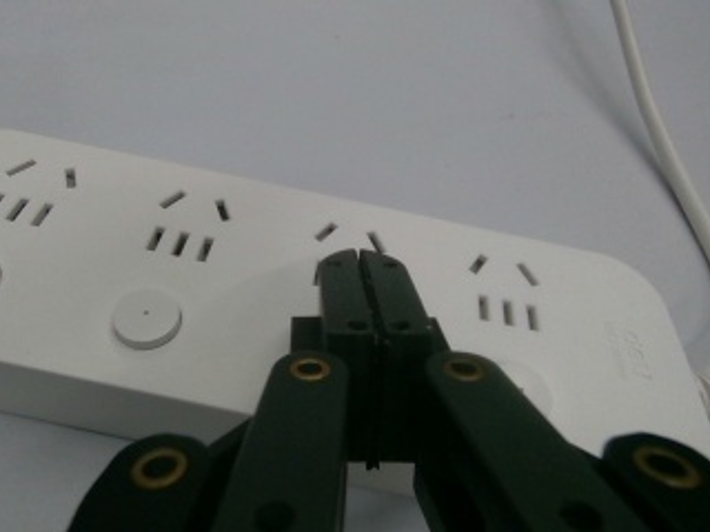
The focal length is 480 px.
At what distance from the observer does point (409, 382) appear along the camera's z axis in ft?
0.259

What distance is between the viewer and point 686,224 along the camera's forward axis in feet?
0.700

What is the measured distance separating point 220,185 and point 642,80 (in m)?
0.224

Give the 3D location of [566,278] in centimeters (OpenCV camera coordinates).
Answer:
(5.8, 0.3, 13.8)

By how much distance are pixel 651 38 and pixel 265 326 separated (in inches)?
13.68

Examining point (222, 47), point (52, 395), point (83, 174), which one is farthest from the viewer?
point (222, 47)

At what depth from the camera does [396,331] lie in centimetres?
7.9

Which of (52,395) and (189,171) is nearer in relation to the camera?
(52,395)

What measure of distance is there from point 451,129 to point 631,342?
0.130 metres

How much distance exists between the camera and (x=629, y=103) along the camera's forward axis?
0.889ft

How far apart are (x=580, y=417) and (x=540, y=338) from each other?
0.020 metres

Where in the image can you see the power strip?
(94,275)

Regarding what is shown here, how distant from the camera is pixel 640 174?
231mm

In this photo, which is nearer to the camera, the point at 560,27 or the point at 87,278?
the point at 87,278

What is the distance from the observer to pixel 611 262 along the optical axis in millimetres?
145

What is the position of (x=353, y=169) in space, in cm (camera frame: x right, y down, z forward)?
(-0.1, -3.9, 19.5)

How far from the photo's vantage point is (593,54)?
300 mm

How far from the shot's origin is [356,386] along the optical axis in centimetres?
7.9
